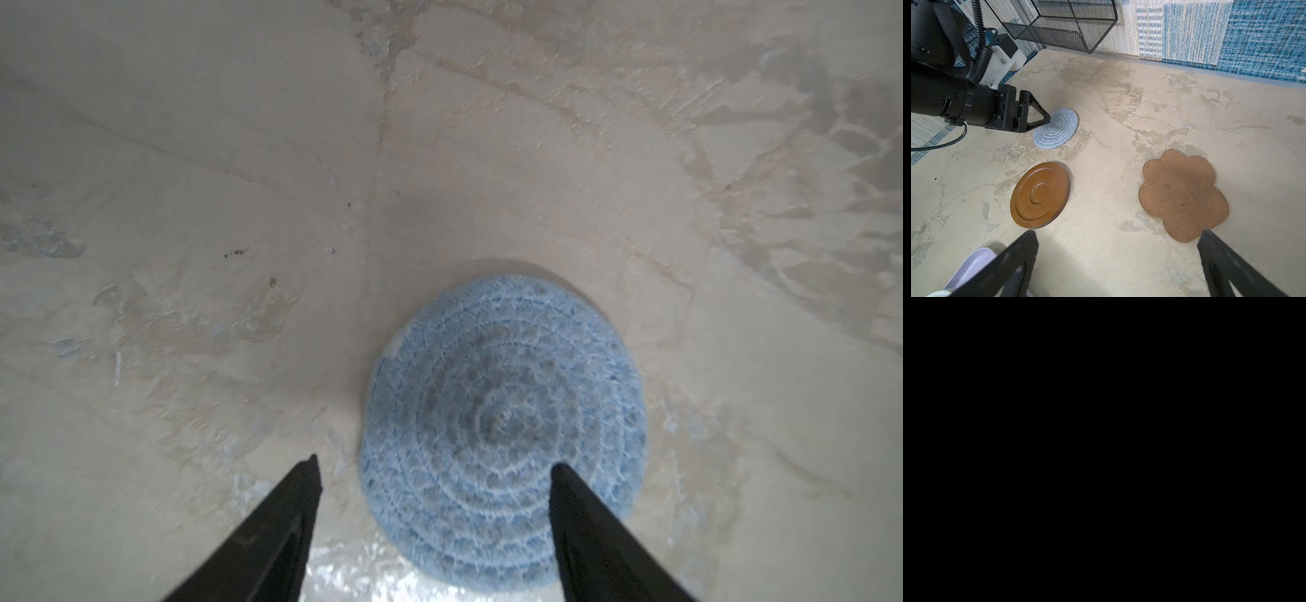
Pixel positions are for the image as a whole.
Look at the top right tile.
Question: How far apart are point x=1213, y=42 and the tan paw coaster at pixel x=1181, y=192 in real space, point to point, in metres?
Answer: about 0.309 metres

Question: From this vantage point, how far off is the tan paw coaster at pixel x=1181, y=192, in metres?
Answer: about 0.238 metres

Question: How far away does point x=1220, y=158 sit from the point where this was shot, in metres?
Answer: about 0.251 metres

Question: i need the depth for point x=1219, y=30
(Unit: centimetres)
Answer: about 31.7 centimetres

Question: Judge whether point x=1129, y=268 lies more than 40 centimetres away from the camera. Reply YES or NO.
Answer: NO

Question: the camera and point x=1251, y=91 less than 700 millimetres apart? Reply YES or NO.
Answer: YES

